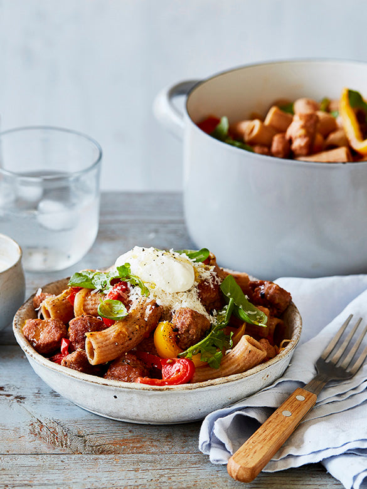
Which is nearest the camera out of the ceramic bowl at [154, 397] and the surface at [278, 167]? The ceramic bowl at [154, 397]
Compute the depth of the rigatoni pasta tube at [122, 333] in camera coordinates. ~0.636 m
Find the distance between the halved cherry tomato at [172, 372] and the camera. ~0.631 m
